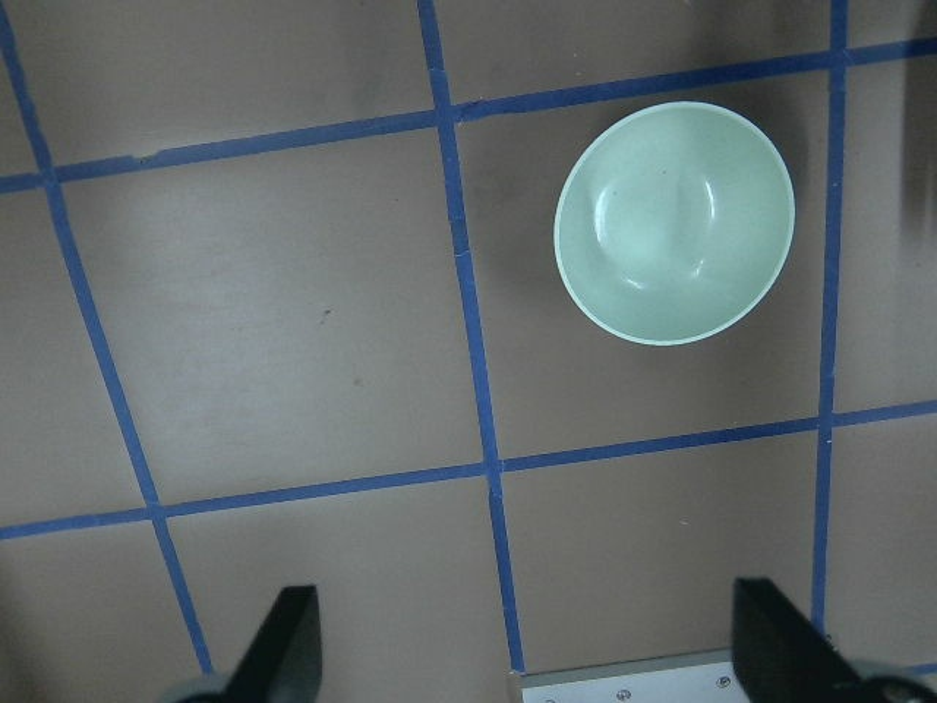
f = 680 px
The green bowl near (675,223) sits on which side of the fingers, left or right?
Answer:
right
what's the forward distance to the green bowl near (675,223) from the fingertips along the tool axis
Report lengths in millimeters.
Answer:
281 millimeters
